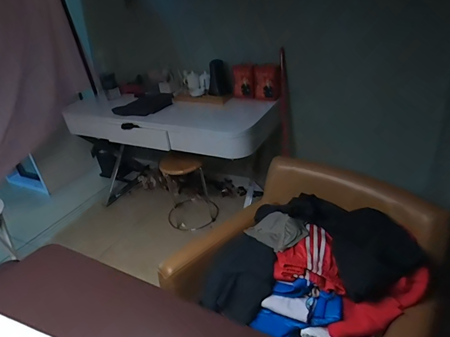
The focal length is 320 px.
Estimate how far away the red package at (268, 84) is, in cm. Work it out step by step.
Edge pixels: (267, 63), (267, 100)
Real size ≈ 21.7 cm
Size in pixels = 100 − 63 = 37 px
Distance = focal length × real size ÷ size in pixels = 320 × 21.7 ÷ 37 = 187.7 cm
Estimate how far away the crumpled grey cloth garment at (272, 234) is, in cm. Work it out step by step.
Edge pixels: (243, 231), (308, 233)
Real size ≈ 19.9 cm
Size in pixels = √((308 − 243)² + (233 − 231)²) = 65 px
Distance = focal length × real size ÷ size in pixels = 320 × 19.9 ÷ 65 = 98.0 cm
